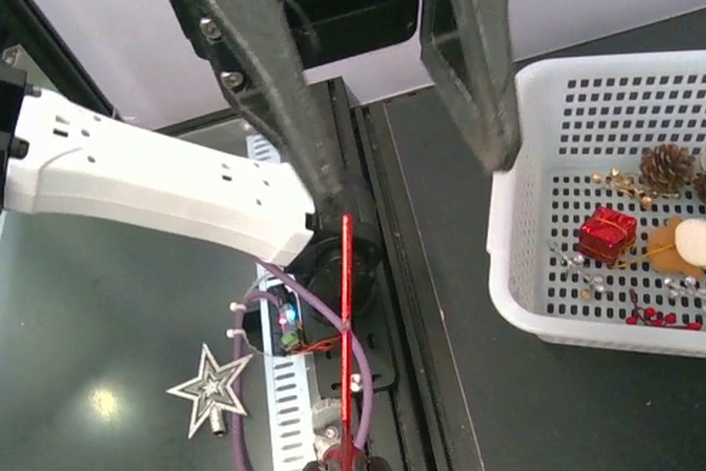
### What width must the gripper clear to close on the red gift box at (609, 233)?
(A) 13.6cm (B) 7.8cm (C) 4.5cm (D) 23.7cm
C

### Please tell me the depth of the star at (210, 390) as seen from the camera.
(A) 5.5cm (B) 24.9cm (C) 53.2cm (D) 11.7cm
C

